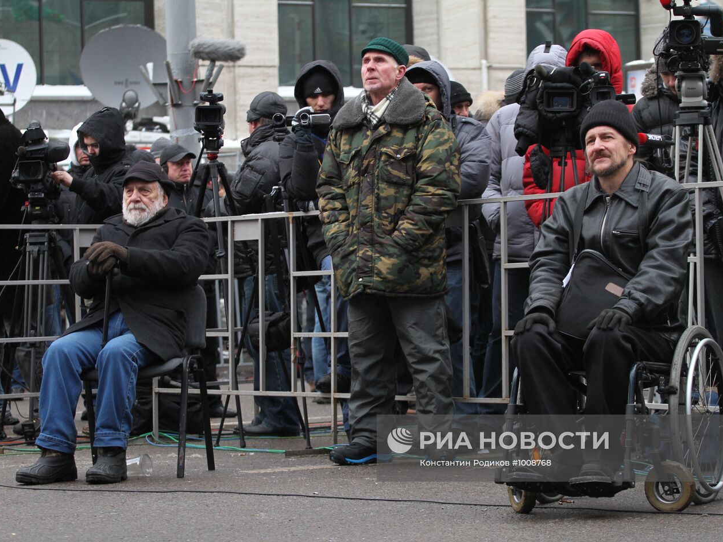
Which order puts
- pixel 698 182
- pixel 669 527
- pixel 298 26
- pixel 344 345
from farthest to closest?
pixel 298 26 → pixel 344 345 → pixel 698 182 → pixel 669 527

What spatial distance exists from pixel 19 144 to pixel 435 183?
5.33 m

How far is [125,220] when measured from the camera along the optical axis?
14711 mm

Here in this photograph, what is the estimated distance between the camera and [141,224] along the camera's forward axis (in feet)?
48.0

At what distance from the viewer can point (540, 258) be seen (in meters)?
11.9

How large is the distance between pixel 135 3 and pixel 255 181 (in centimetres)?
2281

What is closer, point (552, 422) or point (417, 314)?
point (552, 422)

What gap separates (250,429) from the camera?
1766 centimetres

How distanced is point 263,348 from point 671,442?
5886mm

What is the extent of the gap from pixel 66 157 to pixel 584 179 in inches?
169

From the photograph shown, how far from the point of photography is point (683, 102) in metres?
13.3

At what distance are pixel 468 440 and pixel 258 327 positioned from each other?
7.17 ft

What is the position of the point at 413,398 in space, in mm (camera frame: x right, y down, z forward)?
(296, 728, 14655)

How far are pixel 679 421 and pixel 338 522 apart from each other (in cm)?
154

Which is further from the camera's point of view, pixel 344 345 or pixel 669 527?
pixel 344 345

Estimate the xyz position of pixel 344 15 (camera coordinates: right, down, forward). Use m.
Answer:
(-0.28, -4.11, 41.25)

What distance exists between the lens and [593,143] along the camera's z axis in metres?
11.8

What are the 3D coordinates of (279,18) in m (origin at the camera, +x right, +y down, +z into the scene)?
(-1.28, -3.95, 40.10)

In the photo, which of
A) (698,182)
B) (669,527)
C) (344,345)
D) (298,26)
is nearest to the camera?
(669,527)

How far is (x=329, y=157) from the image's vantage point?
14.4m

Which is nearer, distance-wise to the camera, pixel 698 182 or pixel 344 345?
pixel 698 182

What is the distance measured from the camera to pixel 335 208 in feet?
46.2

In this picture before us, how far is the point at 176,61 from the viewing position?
22072 mm
